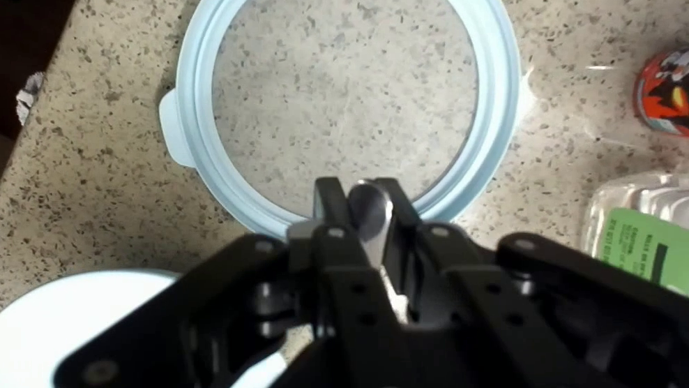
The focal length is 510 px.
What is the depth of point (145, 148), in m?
0.313
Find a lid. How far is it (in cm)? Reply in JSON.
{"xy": [342, 75], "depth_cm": 29.5}
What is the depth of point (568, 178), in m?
0.297
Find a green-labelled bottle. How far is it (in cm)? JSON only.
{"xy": [657, 248], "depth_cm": 24.4}
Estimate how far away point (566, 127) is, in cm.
29.2
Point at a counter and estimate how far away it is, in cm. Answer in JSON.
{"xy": [98, 208], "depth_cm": 32.3}
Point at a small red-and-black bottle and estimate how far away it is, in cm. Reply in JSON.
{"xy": [676, 93], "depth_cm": 24.8}
